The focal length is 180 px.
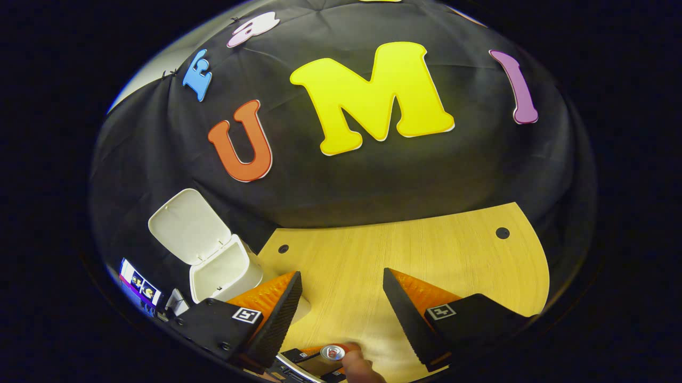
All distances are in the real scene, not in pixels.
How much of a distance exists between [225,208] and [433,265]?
37.82 inches

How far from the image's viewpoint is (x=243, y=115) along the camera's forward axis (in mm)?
433

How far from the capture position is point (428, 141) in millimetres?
380

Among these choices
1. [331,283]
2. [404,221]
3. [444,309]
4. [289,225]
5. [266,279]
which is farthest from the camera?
[289,225]

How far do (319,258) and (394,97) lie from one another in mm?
627

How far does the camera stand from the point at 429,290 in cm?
9.6

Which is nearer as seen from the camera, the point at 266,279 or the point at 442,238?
the point at 266,279

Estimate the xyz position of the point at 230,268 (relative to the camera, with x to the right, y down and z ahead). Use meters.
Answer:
(-0.314, 0.233, 0.370)

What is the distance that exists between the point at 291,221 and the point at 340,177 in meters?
0.350

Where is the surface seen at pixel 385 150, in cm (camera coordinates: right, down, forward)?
(11.6, -13.8, 42.6)

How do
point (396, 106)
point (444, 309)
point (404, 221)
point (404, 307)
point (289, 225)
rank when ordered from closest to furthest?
point (444, 309), point (404, 307), point (396, 106), point (404, 221), point (289, 225)

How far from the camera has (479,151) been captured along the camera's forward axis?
346mm

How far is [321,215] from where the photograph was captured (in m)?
0.638

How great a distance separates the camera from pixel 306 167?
515 mm

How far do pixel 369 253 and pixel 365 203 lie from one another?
193 millimetres

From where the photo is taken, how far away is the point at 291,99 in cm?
38.6

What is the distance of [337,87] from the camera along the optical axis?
34.4 cm

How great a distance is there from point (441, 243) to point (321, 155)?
1.604ft

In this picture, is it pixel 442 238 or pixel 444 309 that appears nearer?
pixel 444 309

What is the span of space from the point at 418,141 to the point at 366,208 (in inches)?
11.92

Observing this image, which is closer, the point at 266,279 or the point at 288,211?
the point at 266,279

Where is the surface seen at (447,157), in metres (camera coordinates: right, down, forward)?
(0.290, -0.119, 0.392)

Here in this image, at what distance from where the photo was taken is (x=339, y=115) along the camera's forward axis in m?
0.393
